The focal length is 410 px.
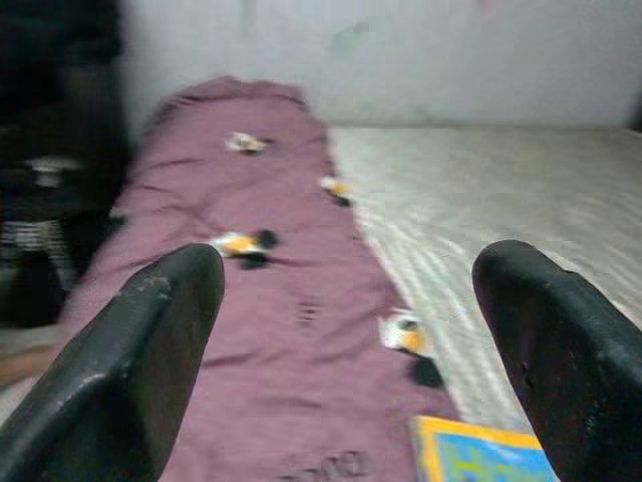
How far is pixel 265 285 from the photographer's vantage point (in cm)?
62.8

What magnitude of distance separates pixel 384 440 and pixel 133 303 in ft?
1.305

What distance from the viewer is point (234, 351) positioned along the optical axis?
511 mm

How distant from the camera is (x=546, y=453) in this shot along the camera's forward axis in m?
0.075

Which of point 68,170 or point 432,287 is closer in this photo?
point 432,287

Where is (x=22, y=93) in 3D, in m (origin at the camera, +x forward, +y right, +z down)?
(0.860, -0.640, -0.313)

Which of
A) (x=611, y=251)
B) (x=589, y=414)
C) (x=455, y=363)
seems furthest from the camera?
(x=611, y=251)

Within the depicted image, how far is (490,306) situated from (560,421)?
3.0cm

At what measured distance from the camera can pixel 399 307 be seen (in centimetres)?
59.9

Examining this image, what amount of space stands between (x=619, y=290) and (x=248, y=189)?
28.42 inches

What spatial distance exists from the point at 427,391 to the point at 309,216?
42.4 centimetres

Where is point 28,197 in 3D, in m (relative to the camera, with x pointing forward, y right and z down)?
(0.947, -0.691, -0.104)

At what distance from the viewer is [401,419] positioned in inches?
17.33

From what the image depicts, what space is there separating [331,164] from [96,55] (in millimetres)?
569

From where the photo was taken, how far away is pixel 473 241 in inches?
32.07

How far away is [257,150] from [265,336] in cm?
63.3

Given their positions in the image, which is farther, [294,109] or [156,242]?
[294,109]

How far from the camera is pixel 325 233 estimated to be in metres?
0.761

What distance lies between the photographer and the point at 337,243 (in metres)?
0.736

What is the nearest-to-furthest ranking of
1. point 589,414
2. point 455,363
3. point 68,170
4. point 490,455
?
point 589,414, point 490,455, point 455,363, point 68,170

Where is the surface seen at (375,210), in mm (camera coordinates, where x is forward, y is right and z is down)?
(896, 110, -68)

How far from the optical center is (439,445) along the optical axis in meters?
0.420

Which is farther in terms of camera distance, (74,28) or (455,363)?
(74,28)
